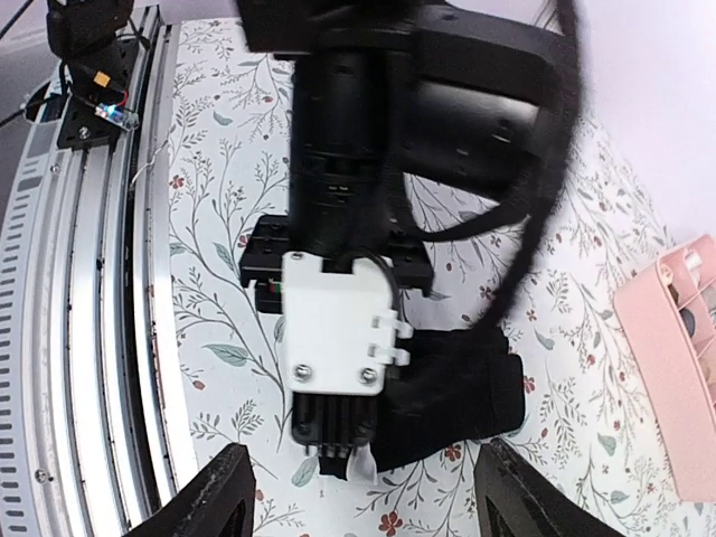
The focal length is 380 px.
camera-to-spot at pixel column 401, row 97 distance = 130 millimetres
more remote of the spot at pixel column 132, row 465 and the spot at pixel column 389, row 316 = the spot at pixel column 132, row 465
the spot at pixel column 474, row 298 range from camera = 333 millimetres
depth of the spot at pixel column 104, row 406 = 216 millimetres
Euclidean the spot at pixel column 214, row 44–the spot at pixel column 389, row 316 = 451 millimetres
line length the spot at pixel column 104, row 406 to the spot at pixel column 474, row 298 = 316 millimetres
the spot at pixel column 214, row 44 camera depth = 415 millimetres
